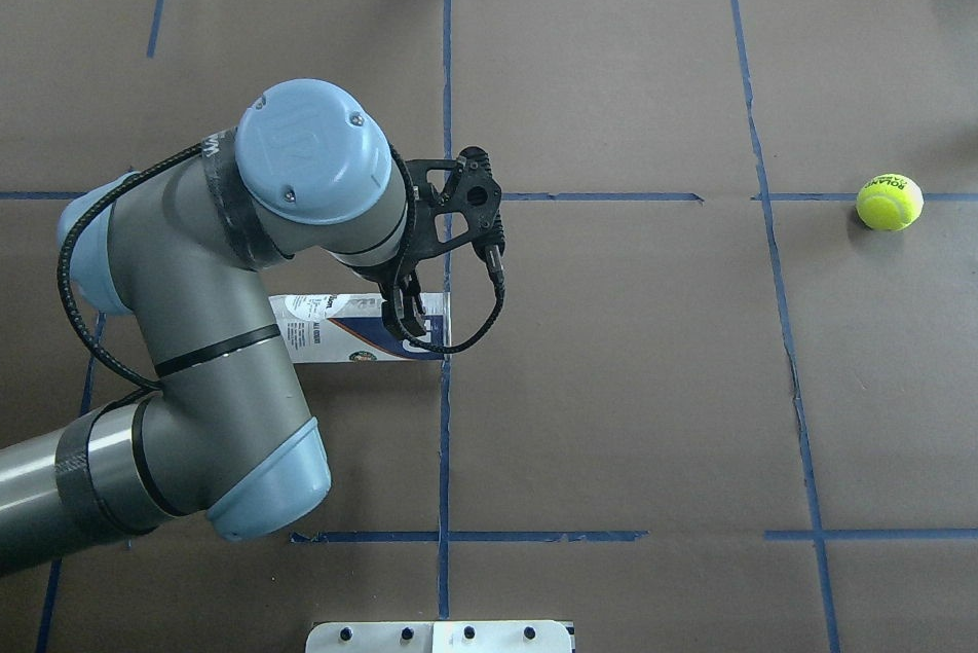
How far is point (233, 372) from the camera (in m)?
0.403
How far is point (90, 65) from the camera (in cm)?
96.7
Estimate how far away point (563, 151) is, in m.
0.924
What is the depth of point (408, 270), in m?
0.568
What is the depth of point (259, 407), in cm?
40.7
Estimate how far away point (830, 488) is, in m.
0.778
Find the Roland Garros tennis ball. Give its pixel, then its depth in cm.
(886, 202), 83.7 cm
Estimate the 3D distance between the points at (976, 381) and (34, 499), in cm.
92.6
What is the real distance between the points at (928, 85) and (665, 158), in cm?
38.1
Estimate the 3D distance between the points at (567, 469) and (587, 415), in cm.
6.3
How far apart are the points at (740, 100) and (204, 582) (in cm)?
86.1
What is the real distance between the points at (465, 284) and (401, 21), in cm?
39.6
